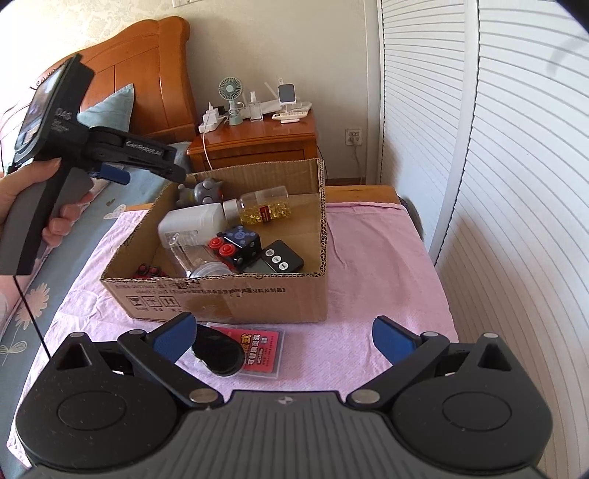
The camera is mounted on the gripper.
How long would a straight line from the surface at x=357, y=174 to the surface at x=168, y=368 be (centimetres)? 148.3
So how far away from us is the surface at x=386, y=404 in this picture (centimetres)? 5.4
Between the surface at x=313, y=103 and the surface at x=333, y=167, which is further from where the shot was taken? surface at x=333, y=167
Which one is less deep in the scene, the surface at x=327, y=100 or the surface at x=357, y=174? surface at x=327, y=100
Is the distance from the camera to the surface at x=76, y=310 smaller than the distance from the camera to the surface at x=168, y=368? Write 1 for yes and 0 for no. 0
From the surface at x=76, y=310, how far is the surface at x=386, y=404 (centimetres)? 45.7
